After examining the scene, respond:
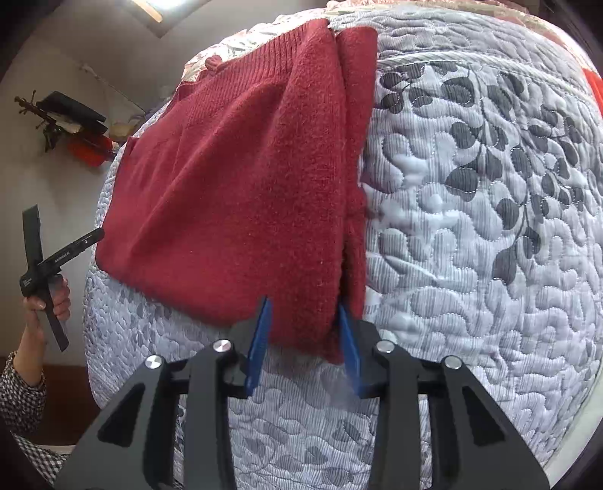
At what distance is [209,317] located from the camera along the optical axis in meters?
0.180

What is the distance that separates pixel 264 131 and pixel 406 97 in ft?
0.356

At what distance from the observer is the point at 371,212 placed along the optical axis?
14.5 centimetres

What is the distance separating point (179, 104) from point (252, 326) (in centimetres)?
32.9

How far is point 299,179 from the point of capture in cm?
12.8

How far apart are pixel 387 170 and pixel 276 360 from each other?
0.156 meters

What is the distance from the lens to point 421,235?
12.8cm

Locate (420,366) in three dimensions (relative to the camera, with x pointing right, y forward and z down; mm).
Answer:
(44, 70, 44)

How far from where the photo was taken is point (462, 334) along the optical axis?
0.115 meters

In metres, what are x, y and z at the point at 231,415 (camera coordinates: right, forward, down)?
(-0.066, 0.166, 0.156)

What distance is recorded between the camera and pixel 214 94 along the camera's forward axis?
0.663ft

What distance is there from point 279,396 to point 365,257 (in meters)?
0.124

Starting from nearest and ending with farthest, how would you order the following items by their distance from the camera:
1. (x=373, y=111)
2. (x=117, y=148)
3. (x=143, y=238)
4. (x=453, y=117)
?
(x=453, y=117)
(x=373, y=111)
(x=143, y=238)
(x=117, y=148)

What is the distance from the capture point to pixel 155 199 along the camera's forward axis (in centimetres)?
24.2

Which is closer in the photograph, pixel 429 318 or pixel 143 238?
pixel 429 318

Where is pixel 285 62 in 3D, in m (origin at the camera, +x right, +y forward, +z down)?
(-0.015, 0.155, -0.162)

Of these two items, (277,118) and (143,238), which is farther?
(143,238)

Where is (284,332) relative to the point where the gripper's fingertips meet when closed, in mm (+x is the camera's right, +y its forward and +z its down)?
(-13, 11, 18)

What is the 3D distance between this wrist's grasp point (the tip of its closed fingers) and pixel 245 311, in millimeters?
49

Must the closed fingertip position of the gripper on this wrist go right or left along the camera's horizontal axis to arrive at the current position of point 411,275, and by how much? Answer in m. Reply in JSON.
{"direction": "right", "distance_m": 0.064}

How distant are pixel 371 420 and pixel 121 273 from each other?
35.6cm

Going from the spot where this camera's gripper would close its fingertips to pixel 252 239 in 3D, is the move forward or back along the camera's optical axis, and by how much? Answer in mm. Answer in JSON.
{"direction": "forward", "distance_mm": 26}

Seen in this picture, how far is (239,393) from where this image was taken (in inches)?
2.56

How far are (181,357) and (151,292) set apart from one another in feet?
0.272

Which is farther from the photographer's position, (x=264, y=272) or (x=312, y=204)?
(x=264, y=272)

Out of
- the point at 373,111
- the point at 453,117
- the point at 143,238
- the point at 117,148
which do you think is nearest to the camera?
the point at 453,117

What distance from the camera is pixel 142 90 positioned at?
1494 mm
